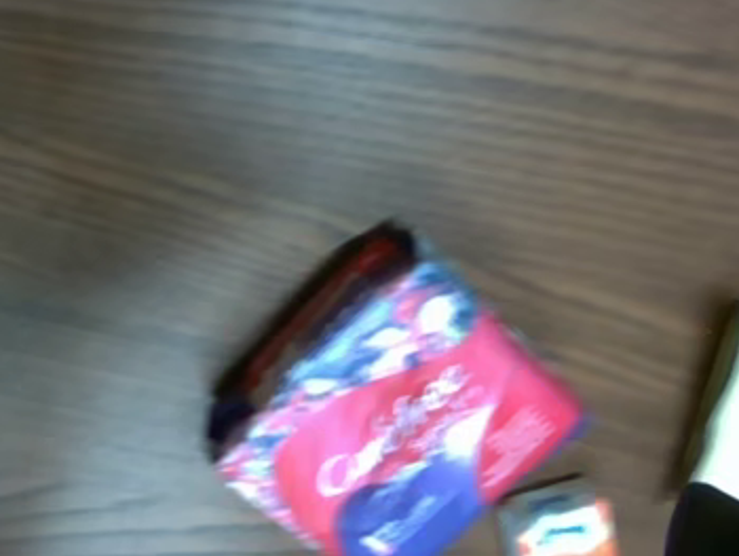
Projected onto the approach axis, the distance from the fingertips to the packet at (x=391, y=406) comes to 15 cm.
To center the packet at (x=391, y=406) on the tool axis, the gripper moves 4 cm to the right and 9 cm down.
